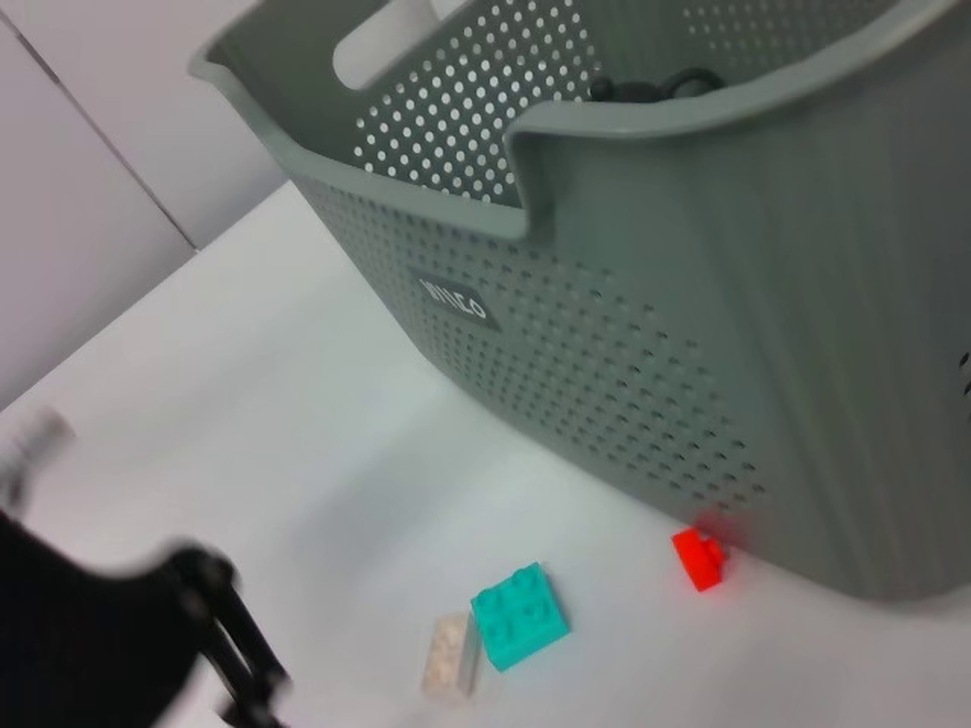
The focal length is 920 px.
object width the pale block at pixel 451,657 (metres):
0.021
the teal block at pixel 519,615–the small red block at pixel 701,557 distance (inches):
2.9
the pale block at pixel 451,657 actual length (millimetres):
34
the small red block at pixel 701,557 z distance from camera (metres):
0.327
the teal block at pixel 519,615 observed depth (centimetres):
35.1
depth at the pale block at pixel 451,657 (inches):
14.0
